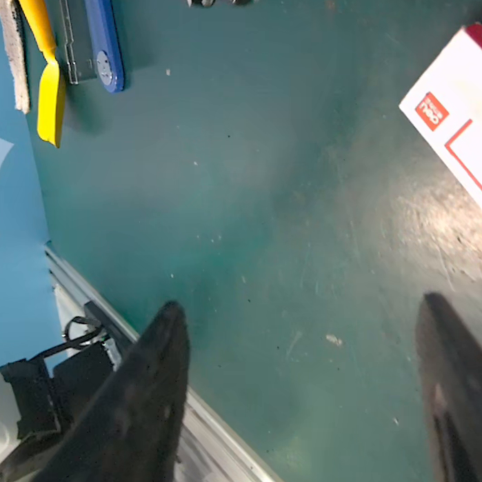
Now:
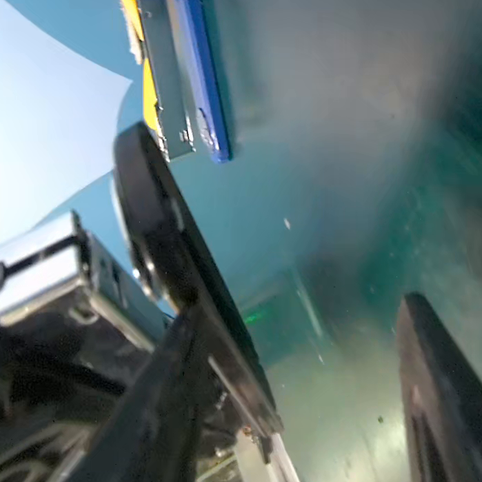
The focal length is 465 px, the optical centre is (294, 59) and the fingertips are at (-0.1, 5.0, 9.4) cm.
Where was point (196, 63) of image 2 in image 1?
[99, 4]
